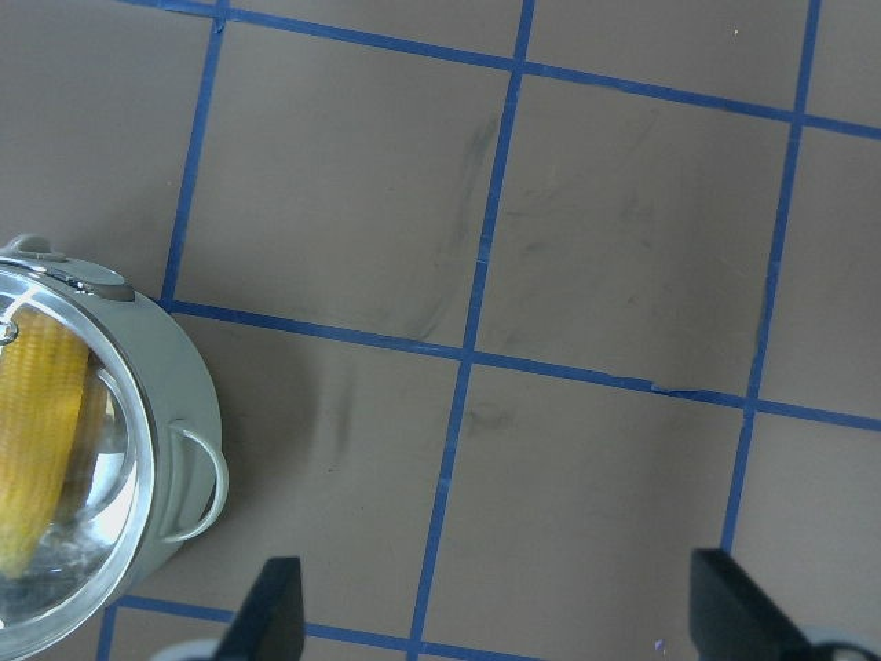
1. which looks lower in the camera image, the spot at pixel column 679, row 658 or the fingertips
the spot at pixel column 679, row 658
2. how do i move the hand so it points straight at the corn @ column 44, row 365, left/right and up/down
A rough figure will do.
left 0.27 meters; up 0.01 meters
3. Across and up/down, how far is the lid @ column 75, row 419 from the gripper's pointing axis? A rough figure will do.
left 0.27 meters; down 0.03 meters
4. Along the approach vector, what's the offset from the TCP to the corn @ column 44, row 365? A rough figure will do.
0.25 meters
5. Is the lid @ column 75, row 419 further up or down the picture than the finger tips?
up
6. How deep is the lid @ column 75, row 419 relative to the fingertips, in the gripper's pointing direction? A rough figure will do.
0.28 meters
